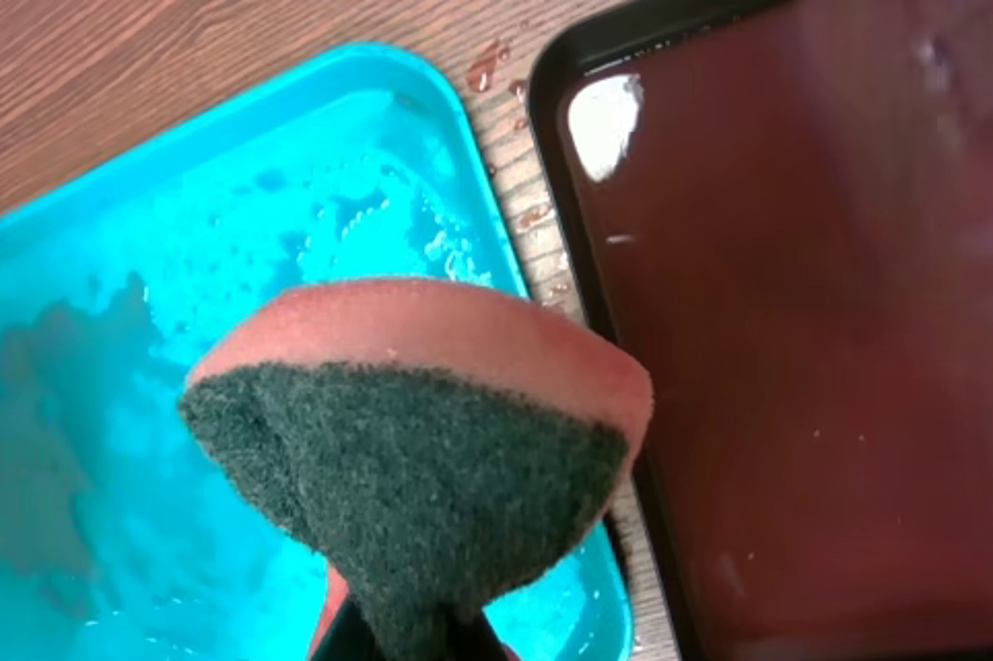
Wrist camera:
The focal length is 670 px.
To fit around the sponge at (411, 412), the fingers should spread four centimetres.
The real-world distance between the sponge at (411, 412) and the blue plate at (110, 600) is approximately thirty-six centimetres.
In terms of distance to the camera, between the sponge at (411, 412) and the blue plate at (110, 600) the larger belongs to the blue plate.
